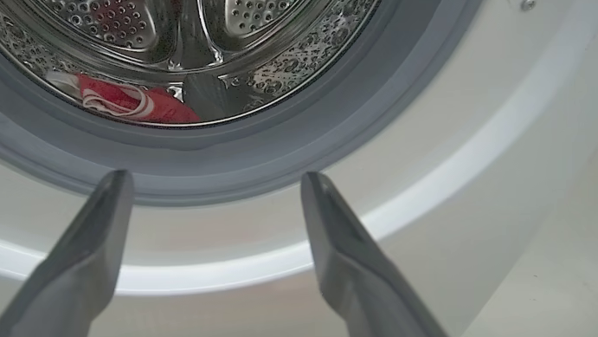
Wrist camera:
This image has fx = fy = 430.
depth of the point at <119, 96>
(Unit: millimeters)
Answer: 300 millimeters.
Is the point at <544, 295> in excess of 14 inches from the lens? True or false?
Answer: True.
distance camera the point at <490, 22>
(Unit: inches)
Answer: 10 inches.
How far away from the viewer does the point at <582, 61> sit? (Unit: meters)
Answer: 0.26 meters.
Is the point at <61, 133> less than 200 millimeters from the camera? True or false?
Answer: False.
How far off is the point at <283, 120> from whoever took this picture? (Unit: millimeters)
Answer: 298 millimeters.
